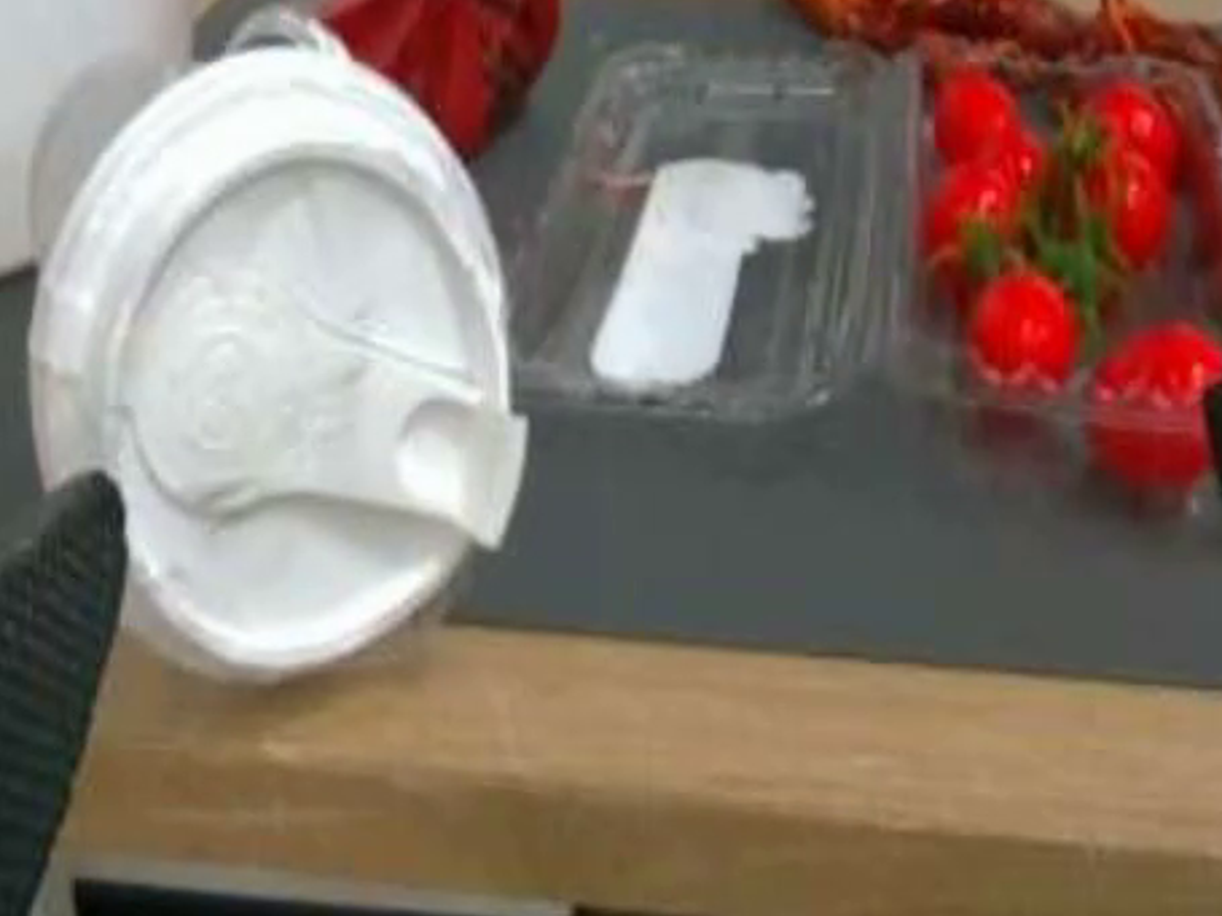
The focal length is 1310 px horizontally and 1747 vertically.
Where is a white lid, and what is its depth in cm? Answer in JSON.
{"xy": [267, 331], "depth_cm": 22.5}
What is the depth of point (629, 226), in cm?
40.4
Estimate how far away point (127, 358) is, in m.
0.216
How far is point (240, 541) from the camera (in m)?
0.228
